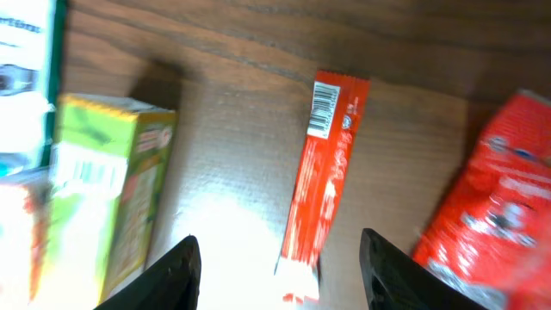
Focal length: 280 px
(1) The red packet at (341, 90) within 30 cm of the fingers' ends?
A: Yes
B: No
Solution: A
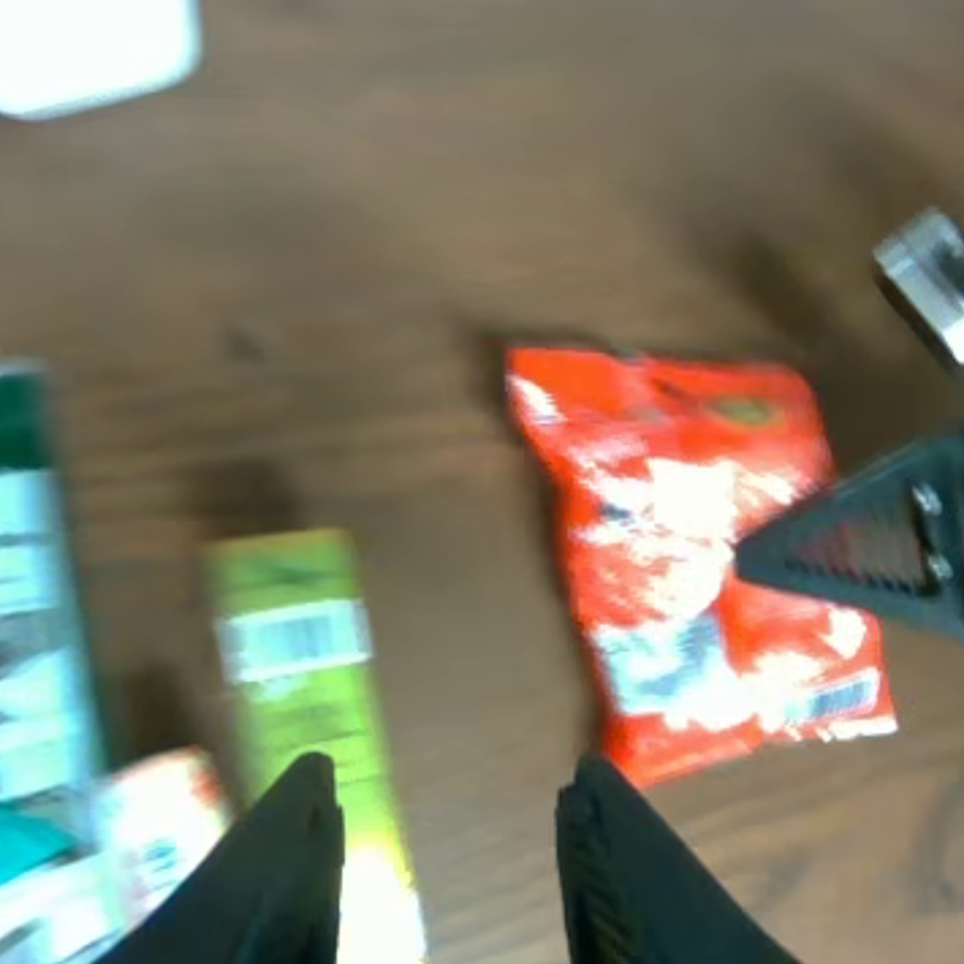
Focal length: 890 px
(2) The wider red plastic pouch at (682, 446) within 40 cm of the fingers' ends?
A: Yes
B: No
Solution: A
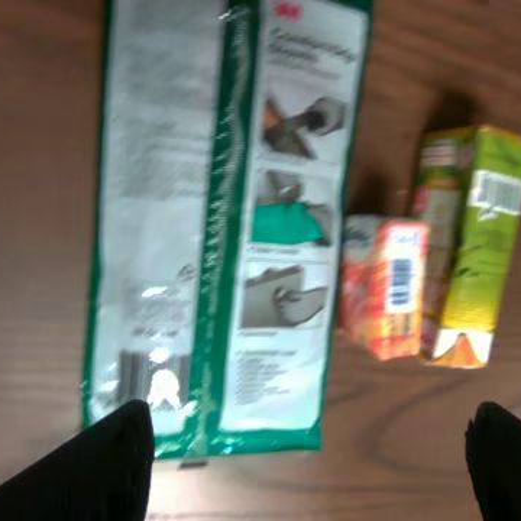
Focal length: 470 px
(3) The bag at (235, 71) within 50 cm of the fingers' ends?
A: No
B: Yes
Solution: B
